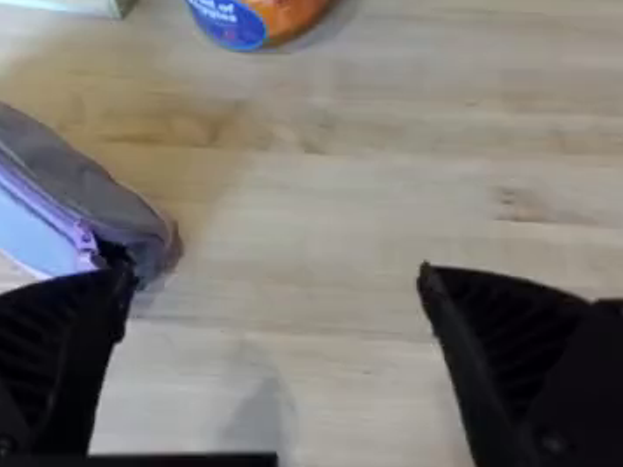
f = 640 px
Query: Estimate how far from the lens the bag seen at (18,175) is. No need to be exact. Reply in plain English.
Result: About 35cm from the camera.
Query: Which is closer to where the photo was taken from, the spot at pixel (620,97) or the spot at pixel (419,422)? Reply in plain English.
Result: The closer one is the spot at pixel (419,422).
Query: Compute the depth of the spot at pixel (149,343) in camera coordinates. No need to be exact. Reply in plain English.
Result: It's roughly 42cm from the lens.
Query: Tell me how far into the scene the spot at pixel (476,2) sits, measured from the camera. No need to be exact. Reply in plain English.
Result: Roughly 53cm from the viewpoint.
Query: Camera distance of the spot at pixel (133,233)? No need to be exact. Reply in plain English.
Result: The camera is 37cm from the spot at pixel (133,233).
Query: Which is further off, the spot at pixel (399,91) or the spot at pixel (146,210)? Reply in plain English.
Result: Looks like the spot at pixel (399,91).
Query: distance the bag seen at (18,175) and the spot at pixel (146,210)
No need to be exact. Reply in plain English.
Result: My estimate is 8cm.
